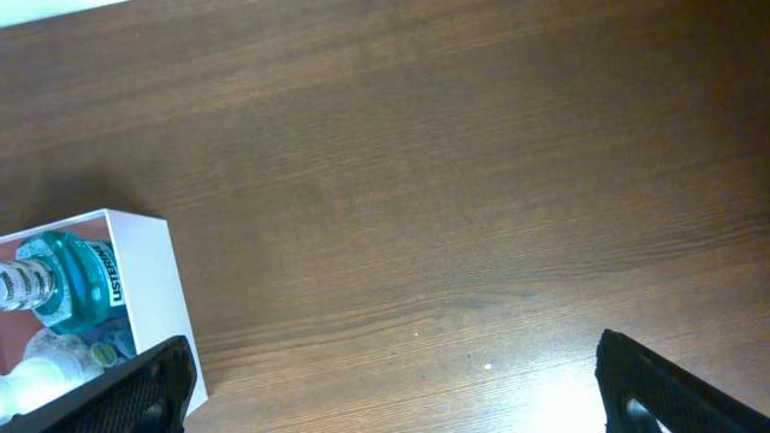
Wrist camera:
In the left-right direction, the teal mouthwash bottle at column 60, row 282 is displaced from the claw by 23.1cm left.
Counting only the direction the gripper points, the teal mouthwash bottle at column 60, row 282 is ahead of the jaw tips by 15.9cm.
